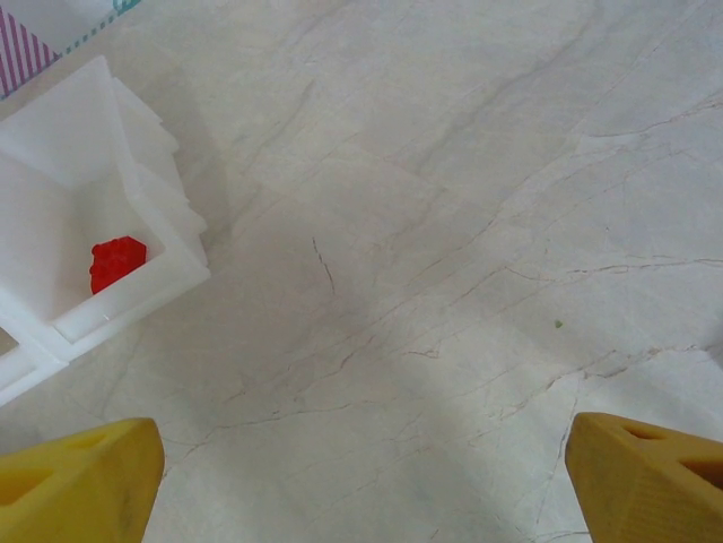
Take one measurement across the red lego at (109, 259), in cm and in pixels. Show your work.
Physical size ~ 3.9 cm
Edges: (90, 272), (139, 242)
Size in pixels = sqrt((139 - 90)**2 + (272 - 242)**2) = 57 px
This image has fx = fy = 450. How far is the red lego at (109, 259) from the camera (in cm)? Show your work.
Depth = focal length * physical size / size in pixels = 450 * 3.9 / 57 = 30.8 cm
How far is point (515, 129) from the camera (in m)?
0.282
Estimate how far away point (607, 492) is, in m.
0.080
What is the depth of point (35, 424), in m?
0.328
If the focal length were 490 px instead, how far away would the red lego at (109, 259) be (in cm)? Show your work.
Depth = focal length * physical size / size in pixels = 490 * 3.9 / 57 = 33.5 cm
